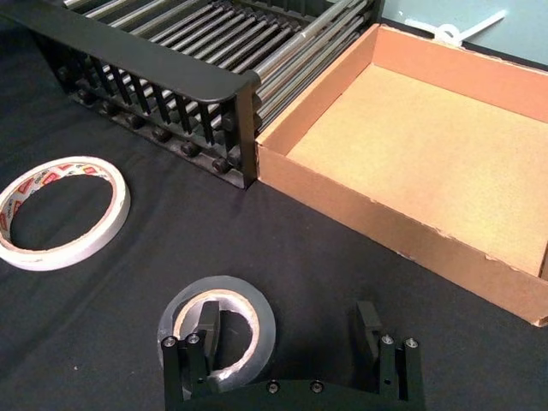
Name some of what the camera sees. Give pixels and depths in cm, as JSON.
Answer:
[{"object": "white tape", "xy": [61, 209], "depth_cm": 24.3}, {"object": "silver tape", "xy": [223, 294], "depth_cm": 18.6}]

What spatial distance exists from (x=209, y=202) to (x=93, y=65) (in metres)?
0.147

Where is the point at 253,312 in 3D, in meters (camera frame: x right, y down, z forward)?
(-0.012, 0.055, 0.180)

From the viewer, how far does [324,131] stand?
29.0 cm

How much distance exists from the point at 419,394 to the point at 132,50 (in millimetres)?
239

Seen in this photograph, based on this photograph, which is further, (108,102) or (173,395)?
(108,102)

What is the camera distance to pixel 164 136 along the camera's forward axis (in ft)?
0.891

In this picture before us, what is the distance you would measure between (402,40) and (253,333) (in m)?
0.299

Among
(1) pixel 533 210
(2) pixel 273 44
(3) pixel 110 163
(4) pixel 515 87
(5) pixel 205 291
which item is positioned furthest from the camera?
(2) pixel 273 44

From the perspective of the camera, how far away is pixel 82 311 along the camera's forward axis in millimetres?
198

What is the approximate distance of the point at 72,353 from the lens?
184 mm

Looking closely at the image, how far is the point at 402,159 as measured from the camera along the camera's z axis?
0.884ft

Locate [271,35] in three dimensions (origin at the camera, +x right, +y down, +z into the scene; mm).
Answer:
(-5, -195, 373)

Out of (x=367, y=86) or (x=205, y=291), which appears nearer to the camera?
(x=205, y=291)

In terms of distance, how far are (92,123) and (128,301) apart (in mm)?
182

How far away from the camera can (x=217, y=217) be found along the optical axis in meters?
0.238

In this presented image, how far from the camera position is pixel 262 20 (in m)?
0.387

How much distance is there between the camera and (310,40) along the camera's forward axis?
258 mm
